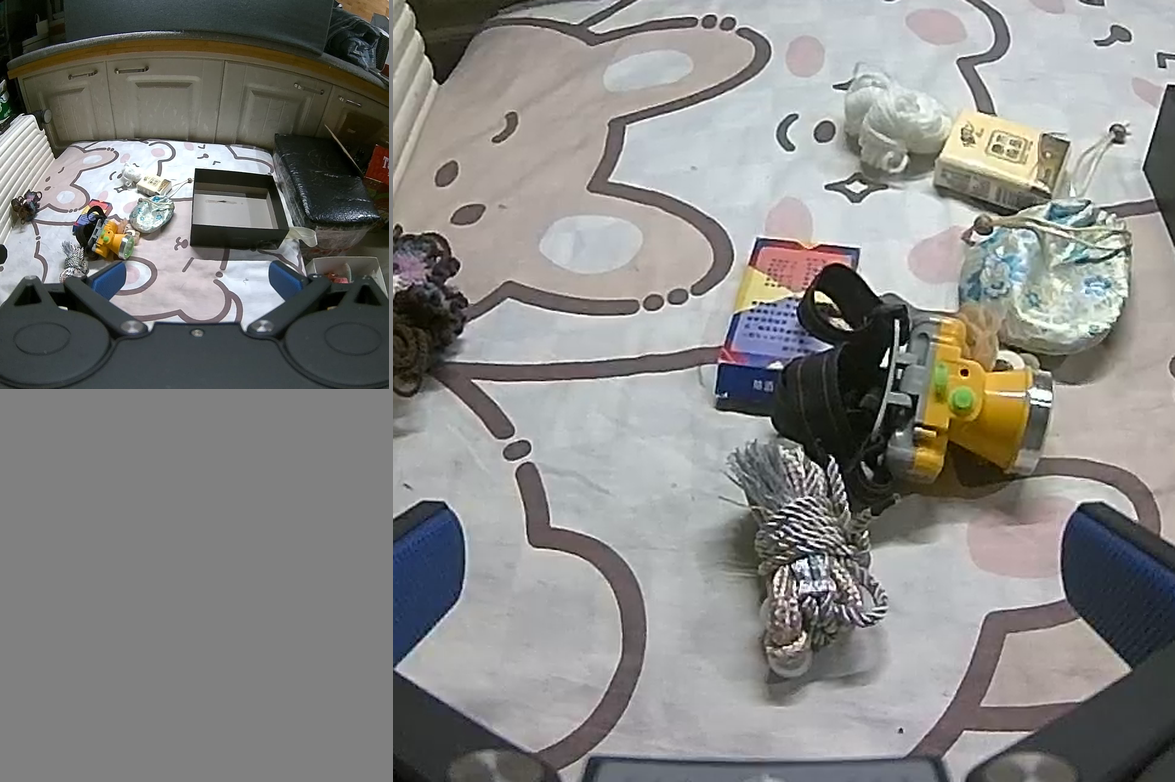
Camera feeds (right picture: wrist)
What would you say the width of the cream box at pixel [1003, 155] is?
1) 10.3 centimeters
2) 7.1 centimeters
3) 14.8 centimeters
2
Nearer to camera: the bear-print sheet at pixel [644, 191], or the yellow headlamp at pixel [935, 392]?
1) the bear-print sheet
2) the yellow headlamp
2
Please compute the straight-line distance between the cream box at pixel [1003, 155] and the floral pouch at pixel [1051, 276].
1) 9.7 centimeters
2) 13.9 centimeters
1
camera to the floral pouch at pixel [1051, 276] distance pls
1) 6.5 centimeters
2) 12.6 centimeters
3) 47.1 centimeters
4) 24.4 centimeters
3
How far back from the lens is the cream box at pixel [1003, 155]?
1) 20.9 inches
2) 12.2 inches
1
